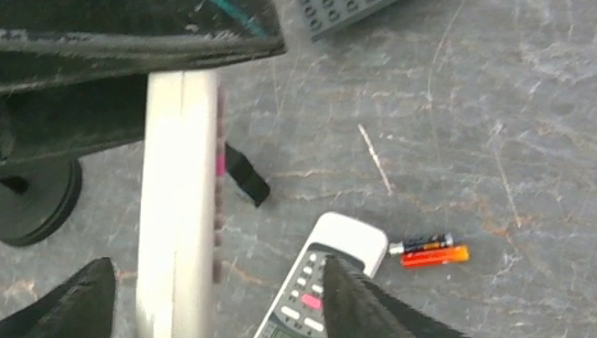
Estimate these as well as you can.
Give the depth of point [76, 39] relative to the camera. [cm] Return JSON.
Answer: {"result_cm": 11.1}
Give the depth of point [506, 274] relative to the camera. [cm] Return JSON.
Answer: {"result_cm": 37.4}
Give the depth of point [135, 217] relative to the camera. [cm] Return JSON.
Answer: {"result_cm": 48.7}
Give the depth of point [569, 272] relative to the camera. [cm] Return JSON.
Answer: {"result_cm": 36.5}
Give the depth of point [455, 336] relative to the camera. [cm] Return JSON.
Answer: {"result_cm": 9.3}
Give the depth of point [96, 30] relative to the camera. [cm] Return JSON.
Answer: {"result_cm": 11.5}
What depth would a depth sensor at the camera report for point [308, 117]? [cm] Return JSON.
Answer: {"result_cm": 48.5}
